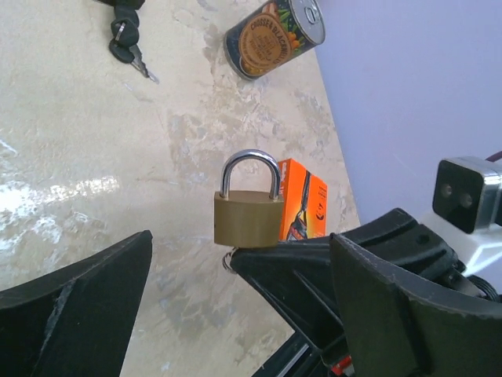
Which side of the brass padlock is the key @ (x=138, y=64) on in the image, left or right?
left

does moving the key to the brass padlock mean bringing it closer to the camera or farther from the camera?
closer

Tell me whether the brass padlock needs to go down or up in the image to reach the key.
up

